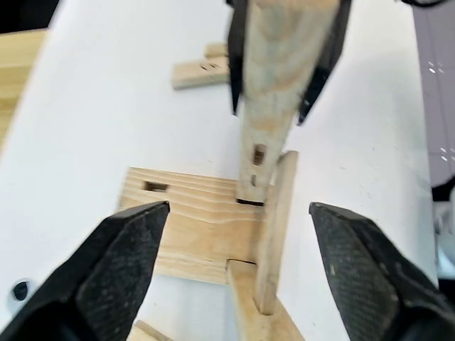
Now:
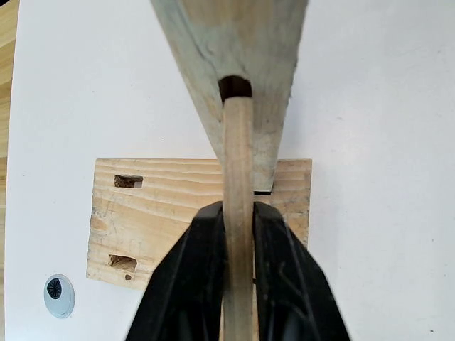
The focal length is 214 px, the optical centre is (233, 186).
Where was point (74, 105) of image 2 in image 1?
[93, 156]
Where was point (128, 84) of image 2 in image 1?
[139, 150]
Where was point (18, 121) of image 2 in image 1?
[38, 159]
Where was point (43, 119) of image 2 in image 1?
[63, 162]
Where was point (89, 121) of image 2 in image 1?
[104, 169]
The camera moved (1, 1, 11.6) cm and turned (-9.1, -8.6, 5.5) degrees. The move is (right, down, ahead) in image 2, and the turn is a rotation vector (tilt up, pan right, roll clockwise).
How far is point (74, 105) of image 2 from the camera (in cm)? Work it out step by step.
In image 1: (93, 156)
Lens distortion: small
With the camera's turn undone = (93, 156) rotated by (9.1, 8.6, -5.5) degrees = (128, 136)
Disparity in x = 128 - 74 = 54 px
Pixels from centre = 128 - 233 = -105 px
Depth = (focal length × move right - pixels from centre × move ahead) / disparity = (214 × 1 - (-105) × 11.6) / 54 = (214 - (-1218)) / 54 = 1432 / 54 = 26.5 cm
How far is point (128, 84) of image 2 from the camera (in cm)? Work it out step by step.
In image 1: (139, 150)
Lens distortion: small
With the camera's turn undone = (139, 150) rotated by (9.1, 8.6, -5.5) degrees = (168, 124)
Disparity in x = 168 - 128 = 40 px
Pixels from centre = 168 - 233 = -65 px
Depth = (focal length × move right - pixels from centre × move ahead) / disparity = (214 × 1 - (-65) × 11.6) / 40 = (214 - (-754)) / 40 = 968 / 40 = 24.2 cm
